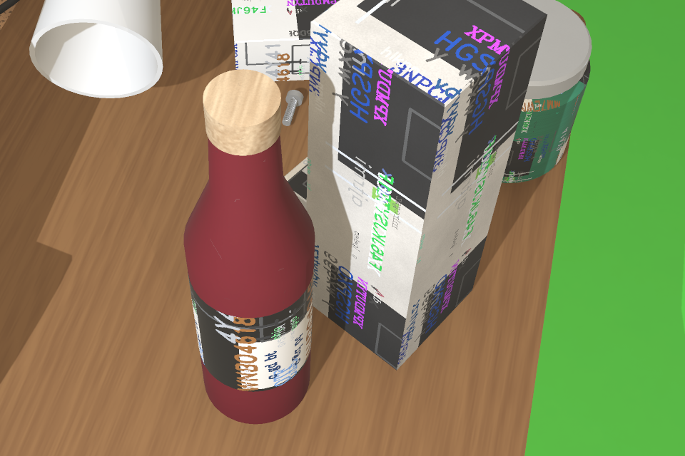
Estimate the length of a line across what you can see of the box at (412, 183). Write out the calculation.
Actual size ≈ 10.0 cm
Edge pixels: (307, 181), (500, 186)
Size in pixels = sqrt((500 - 307)^2 + (186 - 181)^2) = 193 px
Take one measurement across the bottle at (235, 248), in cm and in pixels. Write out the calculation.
Actual size ≈ 5.8 cm
Edge pixels: (186, 255), (314, 237)
Size in pixels = sqrt((314 - 186)^2 + (255 - 237)^2) = 129 px
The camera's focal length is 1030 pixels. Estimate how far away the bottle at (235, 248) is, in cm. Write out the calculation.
Depth = focal length * actual size / size in pixels = 1030 * 5.8 / 129 = 46.3 cm
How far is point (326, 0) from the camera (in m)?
0.71
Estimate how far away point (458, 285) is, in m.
0.59
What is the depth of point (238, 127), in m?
0.39
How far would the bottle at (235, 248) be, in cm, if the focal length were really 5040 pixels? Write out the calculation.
Depth = focal length * actual size / size in pixels = 5040 * 5.8 / 129 = 226.6 cm
